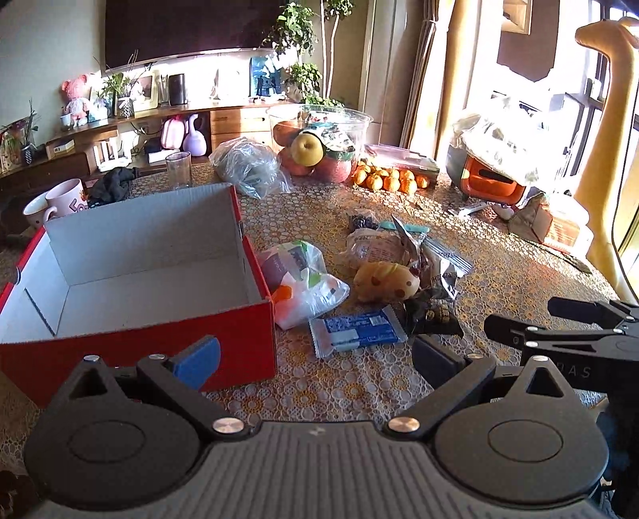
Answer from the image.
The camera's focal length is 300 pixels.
**Question:** Find a patterned tablecloth. Give the pixel, then the depth in mm. Answer in JSON.
**Answer:** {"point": [499, 280], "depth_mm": 414}

**Question:** Tell me the distance from the camera to the surface at (182, 104). Answer in mm. Answer in JSON.
**Answer:** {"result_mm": 1510}

**Question:** Point to a blue snack bar. Answer in JSON.
**Answer:** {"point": [356, 330]}

**Question:** From where this photo was taken, how far away is the red box at (160, 339) (mm)? Answer in JSON.
**Answer:** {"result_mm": 187}

